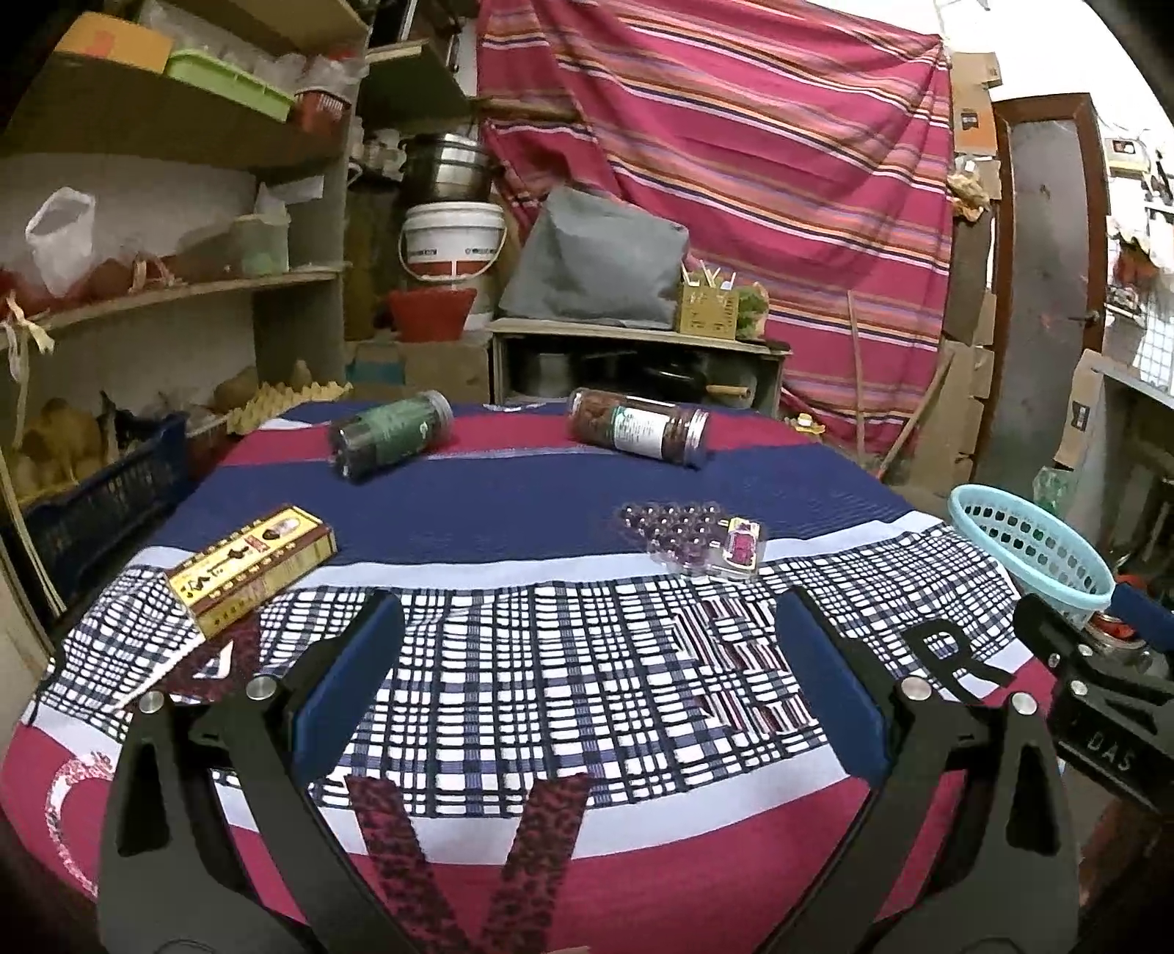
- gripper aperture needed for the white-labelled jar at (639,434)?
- about 58 mm
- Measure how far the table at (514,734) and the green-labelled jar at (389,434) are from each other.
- about 306 mm
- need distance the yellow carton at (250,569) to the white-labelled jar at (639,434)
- about 358 mm
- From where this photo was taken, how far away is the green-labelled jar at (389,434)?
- about 392 mm
